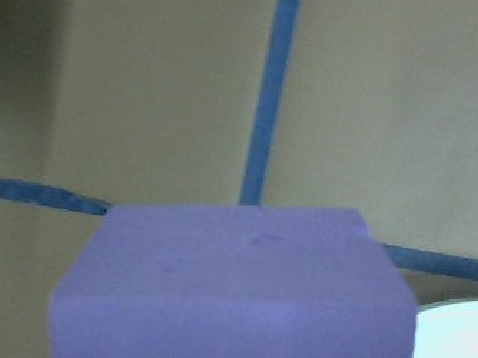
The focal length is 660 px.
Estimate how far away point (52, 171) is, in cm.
30.1
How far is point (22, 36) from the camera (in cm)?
29.4
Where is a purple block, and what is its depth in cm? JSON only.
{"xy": [213, 327], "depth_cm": 11.6}
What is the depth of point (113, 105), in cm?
29.8
